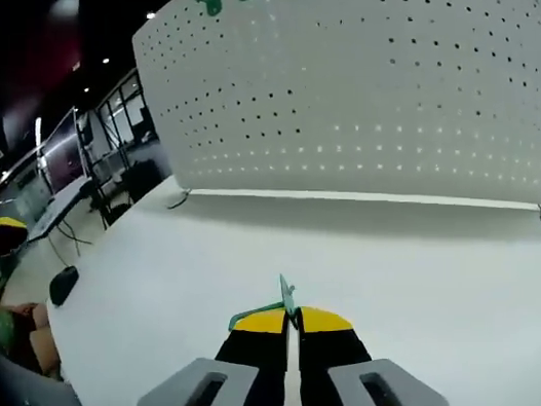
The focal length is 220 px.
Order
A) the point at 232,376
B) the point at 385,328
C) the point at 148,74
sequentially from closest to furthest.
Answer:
the point at 232,376 → the point at 385,328 → the point at 148,74

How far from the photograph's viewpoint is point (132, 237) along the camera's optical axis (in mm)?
362

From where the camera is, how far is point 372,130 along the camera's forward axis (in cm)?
22.4

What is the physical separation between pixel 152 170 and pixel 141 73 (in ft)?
7.226

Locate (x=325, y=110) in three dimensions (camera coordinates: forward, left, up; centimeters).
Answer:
(23.5, -6.4, 11.0)

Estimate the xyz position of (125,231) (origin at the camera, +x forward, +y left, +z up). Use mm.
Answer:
(391, 315, -59)

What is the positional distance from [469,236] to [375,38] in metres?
0.244

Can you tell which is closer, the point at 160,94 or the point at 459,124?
the point at 459,124

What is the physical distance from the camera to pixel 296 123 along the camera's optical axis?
0.263m

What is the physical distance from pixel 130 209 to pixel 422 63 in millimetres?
648

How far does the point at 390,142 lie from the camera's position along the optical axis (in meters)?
0.221

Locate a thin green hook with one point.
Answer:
[284,293]

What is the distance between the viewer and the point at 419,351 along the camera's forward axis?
0.342 ft

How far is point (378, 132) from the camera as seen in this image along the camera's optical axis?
0.222m

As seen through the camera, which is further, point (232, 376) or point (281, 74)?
point (281, 74)

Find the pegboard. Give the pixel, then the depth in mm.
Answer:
[391, 86], 184 mm

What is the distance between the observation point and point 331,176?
0.285 meters

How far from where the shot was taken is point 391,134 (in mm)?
215

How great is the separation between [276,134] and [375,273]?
21.1 centimetres
